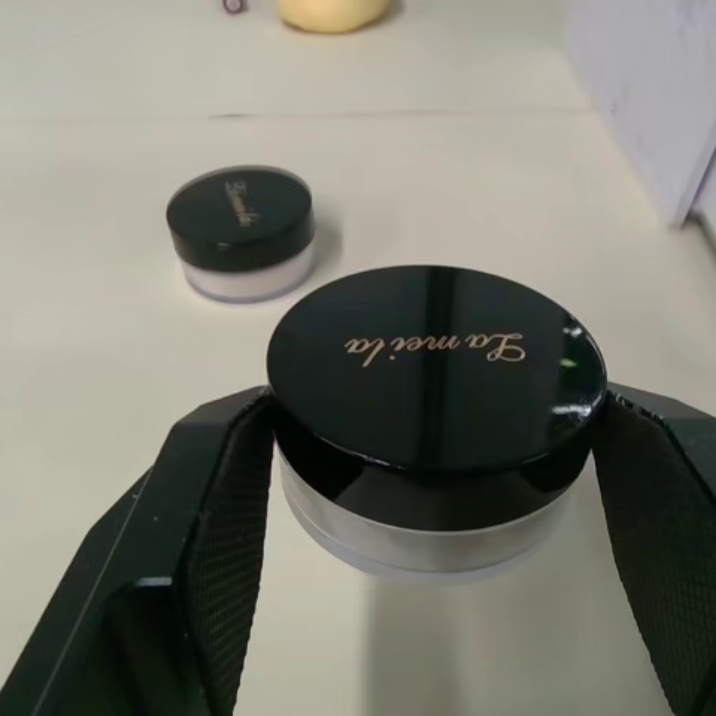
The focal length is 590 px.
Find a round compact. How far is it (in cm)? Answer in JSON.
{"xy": [387, 488], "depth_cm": 7.4}
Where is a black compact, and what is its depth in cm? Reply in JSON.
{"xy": [473, 396], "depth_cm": 8.1}
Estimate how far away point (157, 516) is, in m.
0.061
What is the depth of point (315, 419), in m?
0.078
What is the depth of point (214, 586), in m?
0.063
